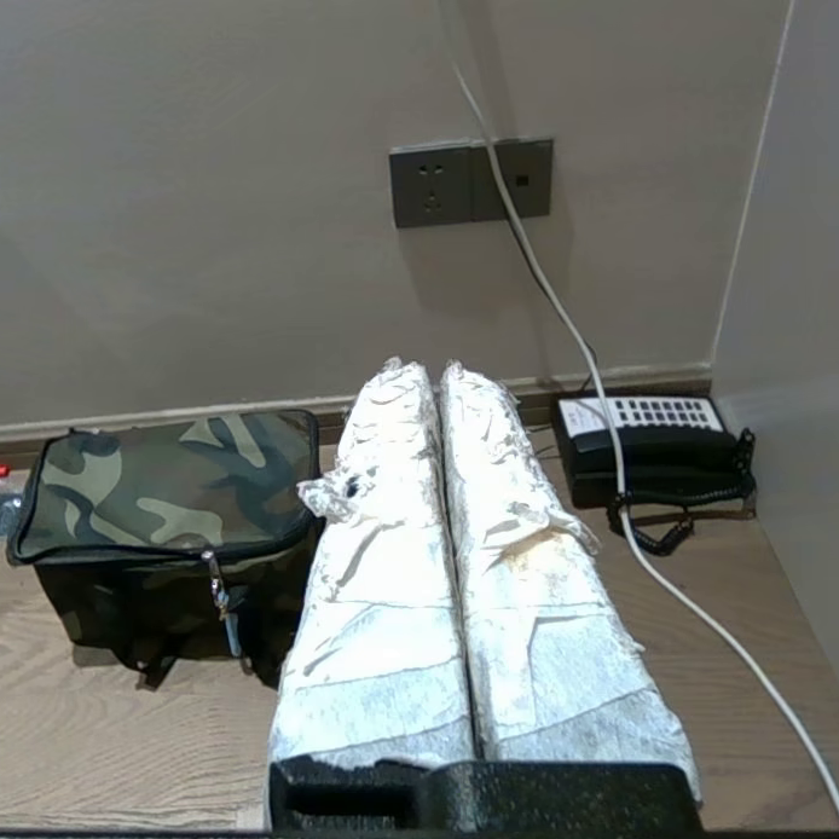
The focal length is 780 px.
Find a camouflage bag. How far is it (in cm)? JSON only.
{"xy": [167, 530], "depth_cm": 78.5}
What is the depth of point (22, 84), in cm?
77.4
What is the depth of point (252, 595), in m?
0.79
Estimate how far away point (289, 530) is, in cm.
77.5
